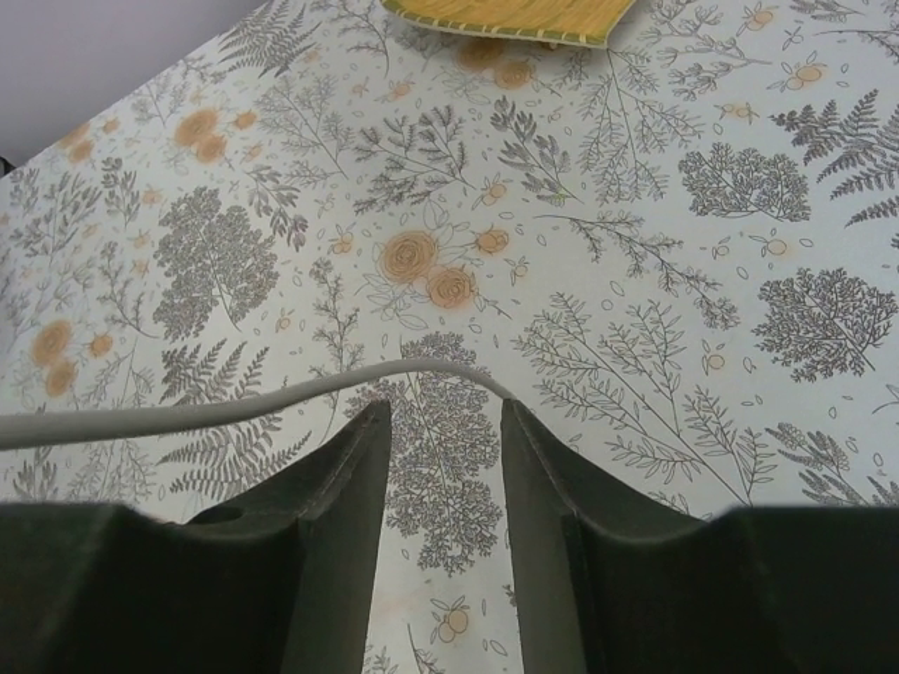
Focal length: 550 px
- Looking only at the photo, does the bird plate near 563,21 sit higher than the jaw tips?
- Yes.
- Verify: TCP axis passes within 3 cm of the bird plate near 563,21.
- No.
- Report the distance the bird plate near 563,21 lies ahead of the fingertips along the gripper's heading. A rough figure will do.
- 32 cm.
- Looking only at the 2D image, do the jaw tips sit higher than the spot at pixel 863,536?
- Yes.
